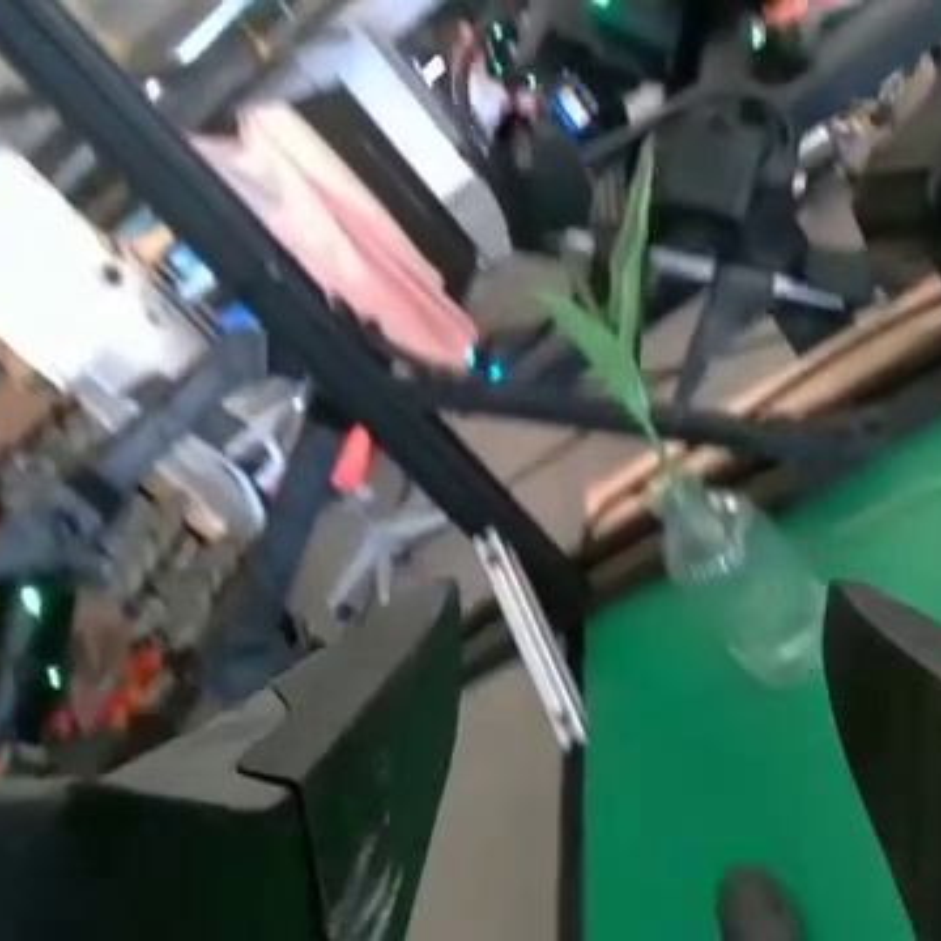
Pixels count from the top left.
The Euclidean distance from the gripper fingertips to the leaf at x=636, y=304 is 0.268 m.
